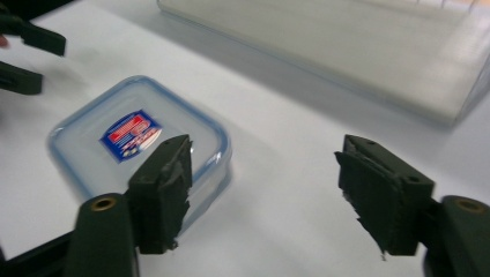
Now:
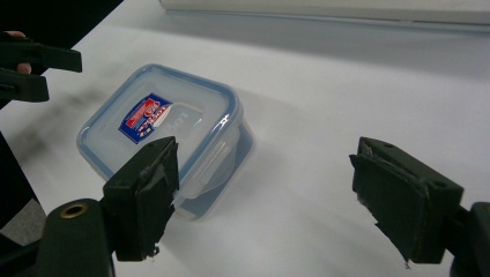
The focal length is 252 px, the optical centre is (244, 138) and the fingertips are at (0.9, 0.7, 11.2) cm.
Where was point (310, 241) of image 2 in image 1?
out of view
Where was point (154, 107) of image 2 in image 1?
[142, 127]
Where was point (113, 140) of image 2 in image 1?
[92, 151]
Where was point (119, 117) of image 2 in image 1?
[101, 126]
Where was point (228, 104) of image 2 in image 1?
[220, 143]
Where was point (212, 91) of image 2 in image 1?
[206, 125]
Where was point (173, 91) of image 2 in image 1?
[166, 115]
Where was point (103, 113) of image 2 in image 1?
[82, 116]
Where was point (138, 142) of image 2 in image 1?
[120, 162]
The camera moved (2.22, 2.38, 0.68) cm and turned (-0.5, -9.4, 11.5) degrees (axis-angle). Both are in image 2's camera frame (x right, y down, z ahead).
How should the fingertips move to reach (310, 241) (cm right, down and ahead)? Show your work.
In image 1: out of view, so can't triangulate
Depth ≈ 14.5 cm
Right of the camera = (x − centre x) × depth ÷ focal length = (310 − 244) × 14.5 ÷ 252 = 3.8 cm
Down from the camera = (y − centre y) × depth ÷ focal length = (241 − 138) × 14.5 ÷ 252 = 5.9 cm
From the fingertips = (right, down, depth) − fingertips = (3.8, 5.9, 14.5) − (0.9, 0.7, 11.2) = (2.9, 5.2, 3.3) cm
Between the fingers? no
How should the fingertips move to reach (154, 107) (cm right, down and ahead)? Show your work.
In image 1: (142, 127)
Lens distortion: small
Without the rotation = (142, 127) rotated by (0.5, 9.4, -11.5) degrees = (187, 141)
Shift in y = 141 − 107 = 34 px
Pixels from centre = 141 − 138 = 3 px
Depth = (focal length × move down − pixels from centre × move ahead) ÷ shift = (252 × 2.38 − 3 × 0.68) ÷ 34 = (599.76 − 2.04) ÷ 34 = 597.72 ÷ 34 = 17.6 cm
Right of the camera = (x − centre x) × depth ÷ focal length = (154 − 244) × 17.6 ÷ 252 = -6.3 cm
Down from the camera = (y − centre y) × depth ÷ focal length = (107 − 138) × 17.6 ÷ 252 = -2.2 cm
From the fingertips = (right, down, depth) − fingertips = (-6.3, -2.2, 17.6) − (0.9, 0.7, 11.2) = (-7.2, -2.9, 6.4) cm
Between the fingers? no
